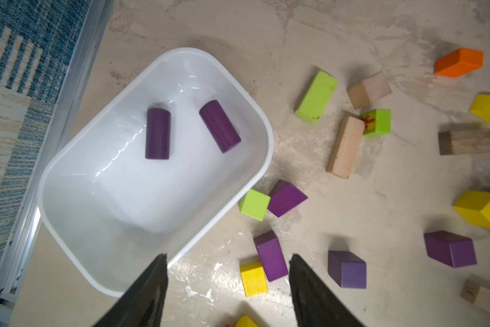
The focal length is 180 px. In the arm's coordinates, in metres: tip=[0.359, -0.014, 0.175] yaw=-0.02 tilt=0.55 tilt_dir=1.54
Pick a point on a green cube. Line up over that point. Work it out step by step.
Green cube: pixel (318, 94)
Going straight down, the gripper lands at: (228, 207)
Gap right in the image: about 0.120 m
Gap up in the image: about 0.141 m
Image right, in the arm's axes = (cos(yaw), sin(yaw)) = (cos(-0.02), sin(-0.02)) = (1.000, -0.020)
Image up, in the arm's axes = (-sin(yaw), cos(yaw)) = (0.020, 1.000)
Move = gap right * image right + gap up * image up = 0.120 * (1.000, -0.020) + 0.141 * (0.020, 1.000) = (0.123, 0.139) m
New position = tip + move = (0.359, -0.014) + (0.123, 0.139) = (0.482, 0.125) m
Distance to move = sqrt(0.123^2 + 0.139^2) = 0.186 m
Lined up already (within 0.02 m)? 0.186 >= 0.02, so no
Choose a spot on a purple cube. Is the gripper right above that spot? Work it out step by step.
Purple cube: pixel (347, 267)
Going straight down, the gripper lands at: (228, 207)
Gap right in the image: about 0.142 m
Gap up in the image: about -0.061 m
Image right, in the arm's axes = (cos(yaw), sin(yaw)) = (cos(-0.02), sin(-0.02)) = (1.000, -0.020)
Image up, in the arm's axes = (-sin(yaw), cos(yaw)) = (0.020, 1.000)
Move = gap right * image right + gap up * image up = 0.142 * (1.000, -0.020) + (-0.061) * (0.020, 1.000) = (0.141, -0.064) m
New position = tip + move = (0.359, -0.014) + (0.141, -0.064) = (0.500, -0.078) m
Distance to move = sqrt(0.141^2 + (-0.064)^2) = 0.155 m
Lined up (within 0.02 m)? 0.155 >= 0.02, so no
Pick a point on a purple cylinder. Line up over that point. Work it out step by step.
Purple cylinder: pixel (219, 124)
Going straight down, the gripper lands at: (228, 207)
Gap right in the image: about -0.012 m
Gap up in the image: about 0.100 m
Image right, in the arm's axes = (cos(yaw), sin(yaw)) = (cos(-0.02), sin(-0.02)) = (1.000, -0.020)
Image up, in the arm's axes = (-sin(yaw), cos(yaw)) = (0.020, 1.000)
Move = gap right * image right + gap up * image up = -0.012 * (1.000, -0.020) + 0.100 * (0.020, 1.000) = (-0.010, 0.100) m
New position = tip + move = (0.359, -0.014) + (-0.010, 0.100) = (0.349, 0.086) m
Distance to move = sqrt((-0.010)^2 + 0.100^2) = 0.100 m
Lined up already (within 0.02 m)? 0.100 >= 0.02, so no
